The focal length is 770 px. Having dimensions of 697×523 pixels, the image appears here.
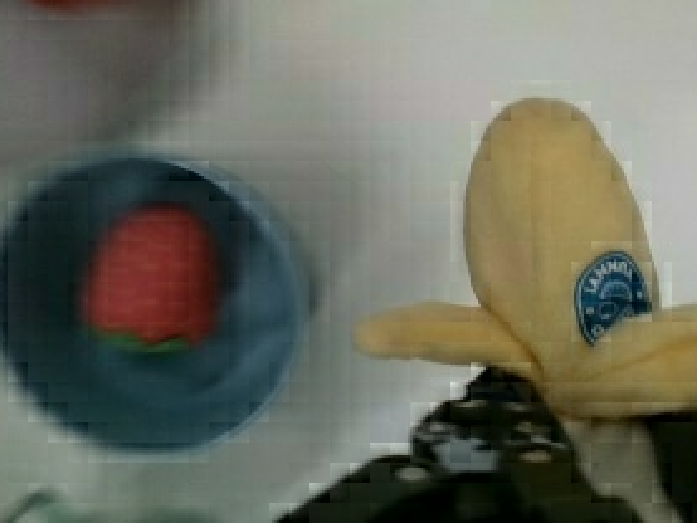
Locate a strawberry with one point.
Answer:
(154, 272)

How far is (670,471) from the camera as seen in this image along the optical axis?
14.4 cm

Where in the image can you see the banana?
[579, 300]

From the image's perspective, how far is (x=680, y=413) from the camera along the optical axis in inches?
5.62

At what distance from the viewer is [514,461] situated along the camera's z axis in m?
0.109

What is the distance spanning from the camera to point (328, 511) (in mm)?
99

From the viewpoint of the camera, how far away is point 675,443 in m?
0.143

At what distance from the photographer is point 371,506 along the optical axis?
0.324 ft
